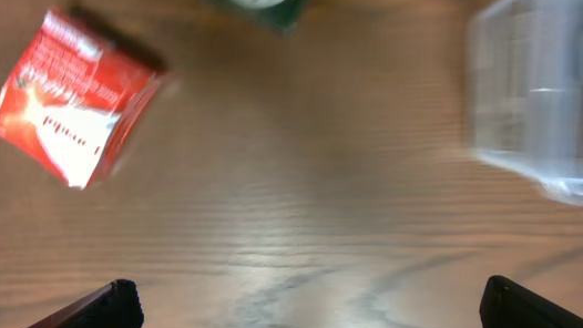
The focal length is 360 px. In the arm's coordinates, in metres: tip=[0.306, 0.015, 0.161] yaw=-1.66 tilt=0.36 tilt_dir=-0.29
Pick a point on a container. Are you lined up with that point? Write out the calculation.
Container: pixel (544, 113)
Spot straight below the gripper: (282, 190)
Gap right in the image ≈ 0.132 m
Gap up in the image ≈ 0.054 m
Image right, in the arm's axes = (cos(yaw), sin(yaw)) = (cos(-1.66), sin(-1.66)) = (-0.089, -0.996)
Image up, in the arm's axes = (-sin(yaw), cos(yaw)) = (0.996, -0.089)
Move = gap right × image right + gap up × image up = 0.132 × (-0.089, -0.996) + 0.054 × (0.996, -0.089) = (0.042, -0.136) m
Goal = tip + move = (0.306, 0.015) + (0.042, -0.136) = (0.348, -0.121) m
Length of the move = √(0.042² + (-0.136)²) = 0.142 m
Lined up (within 0.02 m)? 0.142 ≥ 0.02, so no
